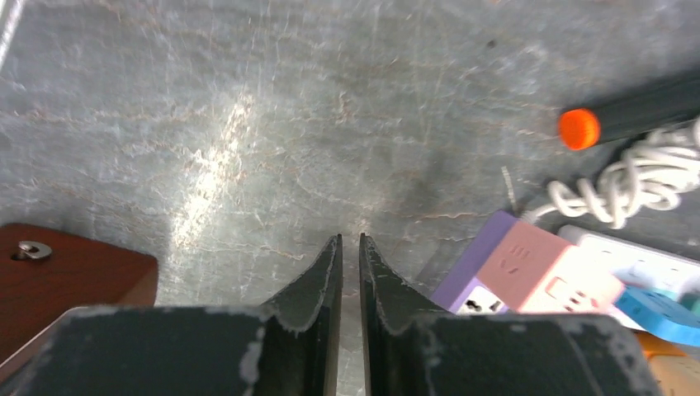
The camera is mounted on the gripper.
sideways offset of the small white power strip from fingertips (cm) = right by 27.2
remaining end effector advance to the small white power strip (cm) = 7.5
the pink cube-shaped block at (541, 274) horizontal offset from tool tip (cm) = right by 12.3
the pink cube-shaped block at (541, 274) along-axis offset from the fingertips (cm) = 2.9
